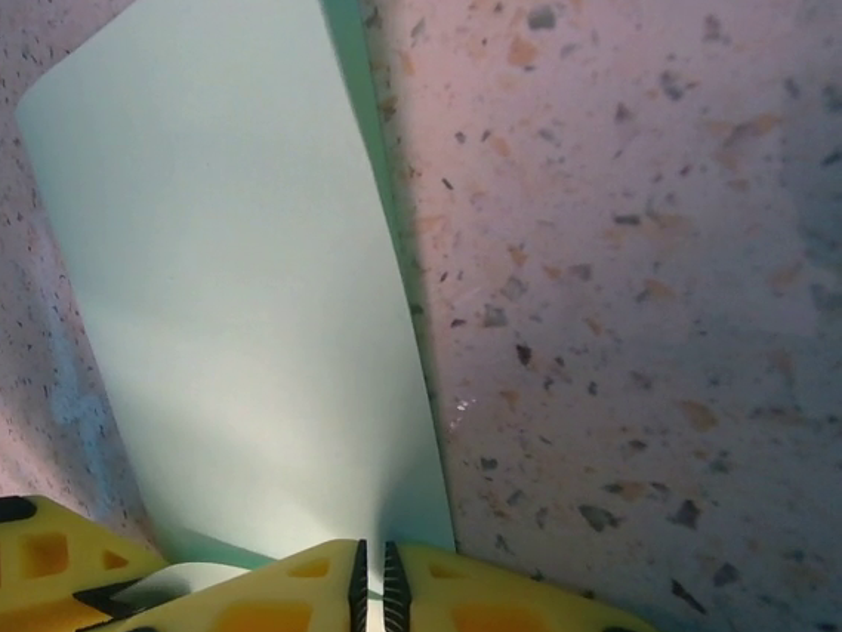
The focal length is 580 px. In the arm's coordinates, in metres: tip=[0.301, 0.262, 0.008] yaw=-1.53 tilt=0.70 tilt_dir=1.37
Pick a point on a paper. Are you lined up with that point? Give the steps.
Paper: at (196, 147)
Going straight down, the gripper lands at: (390, 558)
Gap right in the image ~ -0.040 m
Gap up in the image ~ 0.066 m
Image right, in the arm's axes = (cos(yaw), sin(yaw)) = (cos(-1.53), sin(-1.53)) = (0.041, -0.999)
Image up, in the arm's axes = (-sin(yaw), cos(yaw)) = (0.999, 0.041)
Move = gap right * image right + gap up * image up = -0.040 * (0.041, -0.999) + 0.066 * (0.999, 0.041) = (0.064, 0.043) m
Goal = tip + move = (0.301, 0.262) + (0.064, 0.043) = (0.365, 0.305) m
Distance to move = sqrt(0.064**2 + 0.043**2) = 0.077 m
Lined up (within 0.02 m)? 0.077 >= 0.02, so no
